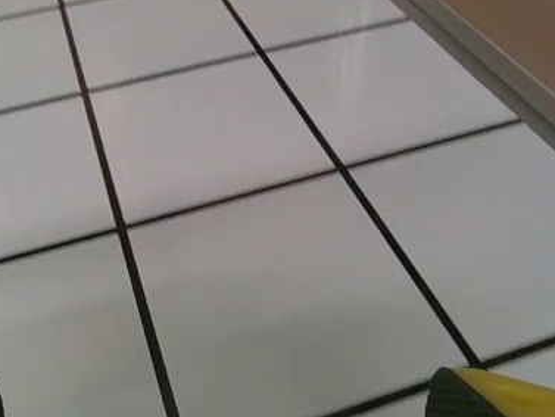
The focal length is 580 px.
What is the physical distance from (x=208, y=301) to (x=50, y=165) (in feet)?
0.349

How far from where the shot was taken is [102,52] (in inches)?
12.80

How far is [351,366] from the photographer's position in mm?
203

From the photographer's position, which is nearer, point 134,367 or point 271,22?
point 134,367

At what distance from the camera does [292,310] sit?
21.6 centimetres

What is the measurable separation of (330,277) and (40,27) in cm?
24.6

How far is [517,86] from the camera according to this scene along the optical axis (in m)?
0.371

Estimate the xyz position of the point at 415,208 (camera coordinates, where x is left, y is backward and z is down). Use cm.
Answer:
(-5.7, -25.2, 0.0)

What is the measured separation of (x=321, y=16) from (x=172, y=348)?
0.233 m

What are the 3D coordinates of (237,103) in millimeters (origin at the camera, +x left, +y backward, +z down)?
(21, -296, -54)

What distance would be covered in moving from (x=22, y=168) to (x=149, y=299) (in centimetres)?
9.8

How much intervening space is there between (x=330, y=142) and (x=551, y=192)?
0.313 feet

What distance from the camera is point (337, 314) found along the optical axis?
0.709 ft

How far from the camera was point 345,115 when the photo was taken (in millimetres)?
293

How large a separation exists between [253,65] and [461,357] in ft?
0.612

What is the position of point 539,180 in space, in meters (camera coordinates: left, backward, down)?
(-0.112, -0.266, -0.012)

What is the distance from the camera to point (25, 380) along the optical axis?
0.628 feet

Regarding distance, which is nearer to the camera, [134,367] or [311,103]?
[134,367]

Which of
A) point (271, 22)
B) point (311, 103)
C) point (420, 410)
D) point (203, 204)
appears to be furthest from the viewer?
point (271, 22)

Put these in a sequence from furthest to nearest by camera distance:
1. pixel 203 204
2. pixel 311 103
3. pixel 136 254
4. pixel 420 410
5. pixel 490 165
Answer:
pixel 311 103
pixel 490 165
pixel 203 204
pixel 136 254
pixel 420 410

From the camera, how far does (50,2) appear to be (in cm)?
36.3

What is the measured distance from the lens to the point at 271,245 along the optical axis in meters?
0.236

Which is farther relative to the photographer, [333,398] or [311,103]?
[311,103]
